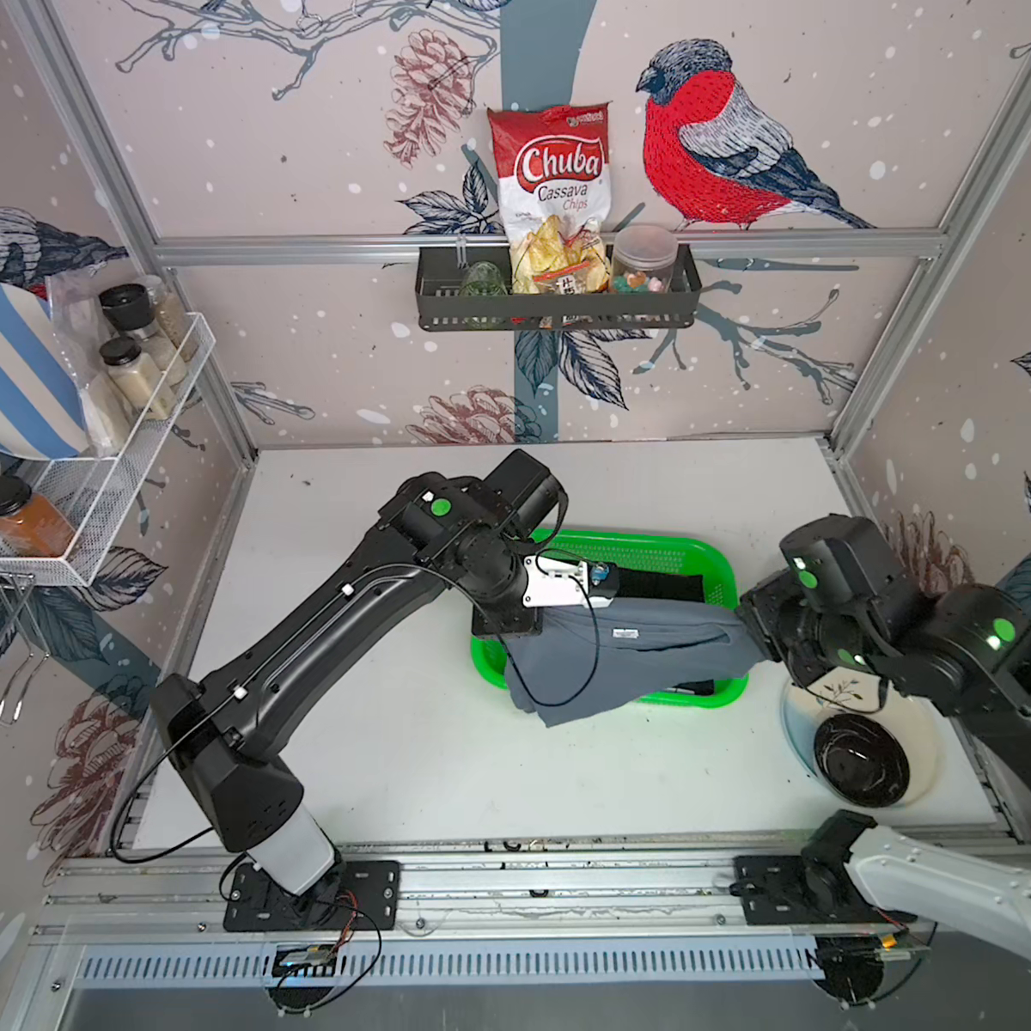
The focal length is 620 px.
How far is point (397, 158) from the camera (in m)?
0.883
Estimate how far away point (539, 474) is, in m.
0.550
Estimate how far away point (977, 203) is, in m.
0.883
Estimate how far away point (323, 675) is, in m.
0.449
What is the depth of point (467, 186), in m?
0.922
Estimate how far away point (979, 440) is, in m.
0.923
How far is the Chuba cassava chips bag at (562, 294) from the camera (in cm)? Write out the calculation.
Real span ≈ 14.3 cm
Opposite edges: (514, 295), (611, 293)
Span in the image = √((611 - 514)² + (295 - 293)²) = 97 px
Depth = focal length × real span / span in the image = 620 × 14.3 / 97 = 91.4 cm
